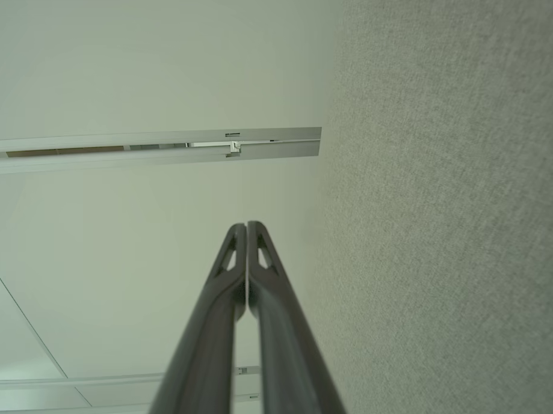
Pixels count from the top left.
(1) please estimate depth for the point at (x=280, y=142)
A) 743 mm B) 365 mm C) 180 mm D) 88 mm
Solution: A) 743 mm
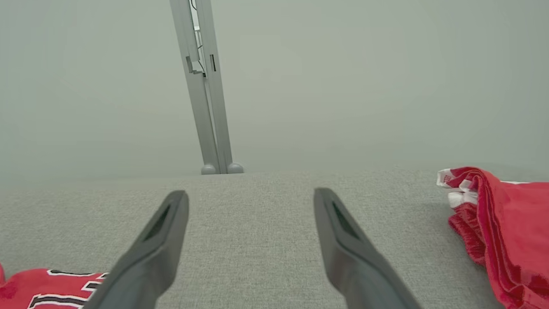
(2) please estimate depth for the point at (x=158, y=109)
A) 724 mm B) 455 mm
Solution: A) 724 mm
